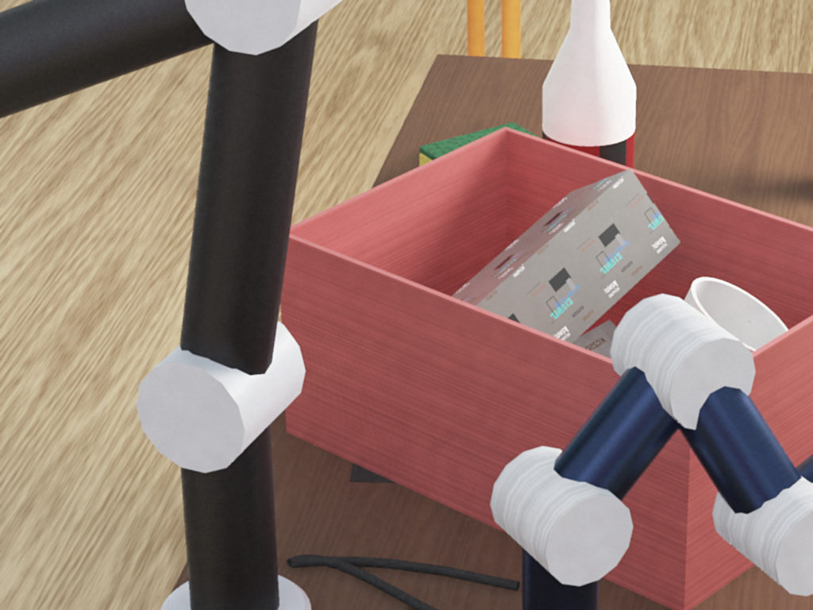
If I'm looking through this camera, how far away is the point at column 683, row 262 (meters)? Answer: 1.91
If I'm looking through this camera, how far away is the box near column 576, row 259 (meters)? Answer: 1.80
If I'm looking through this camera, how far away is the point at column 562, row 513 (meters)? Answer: 1.41
